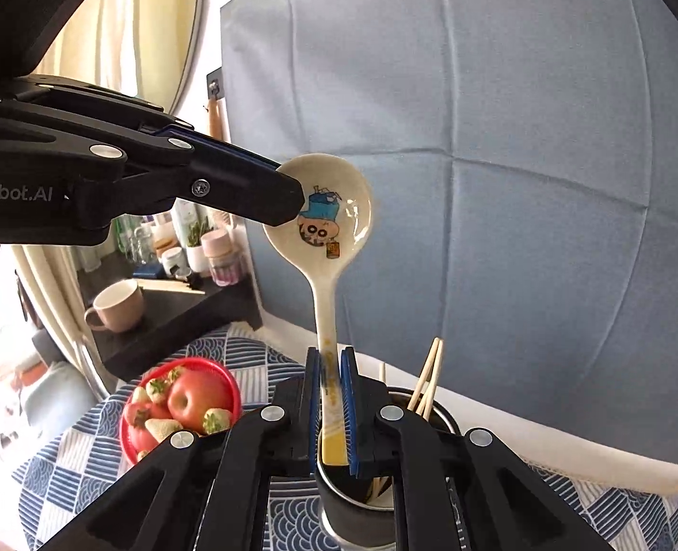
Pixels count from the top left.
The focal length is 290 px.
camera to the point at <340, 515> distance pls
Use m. Around 0.159 m
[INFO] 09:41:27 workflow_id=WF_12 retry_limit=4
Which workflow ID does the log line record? The log line records the workflow ID WF_12.
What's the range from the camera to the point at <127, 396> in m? Around 0.366 m
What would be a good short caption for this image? Robot grippers holding a cartoon spoon
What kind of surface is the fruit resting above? It is on a table covered with a blue and white patterned cloth.
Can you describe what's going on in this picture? Black robotic grippers hold a pale spoon decorated with a cartoon face above a dark container with chopsticks, while a red bowl of fruit sits nearby.
